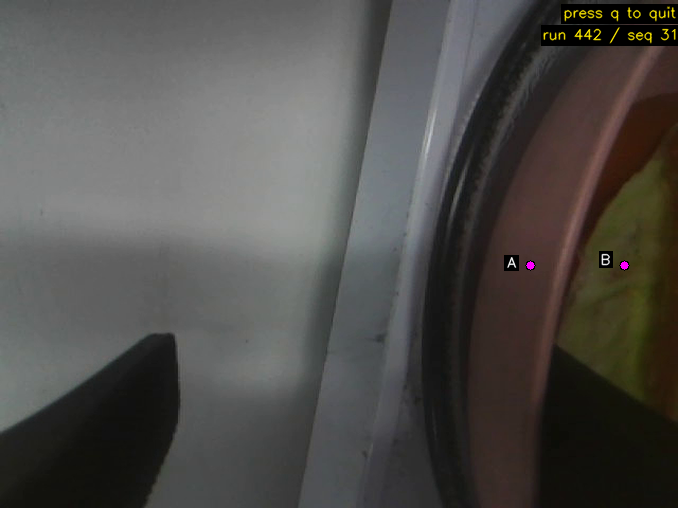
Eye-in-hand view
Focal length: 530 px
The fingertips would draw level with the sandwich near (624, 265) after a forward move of 1.9 cm.
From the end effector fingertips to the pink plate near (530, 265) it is 4.8 cm.
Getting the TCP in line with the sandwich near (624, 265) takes 7.1 cm to the right and 1.7 cm up.
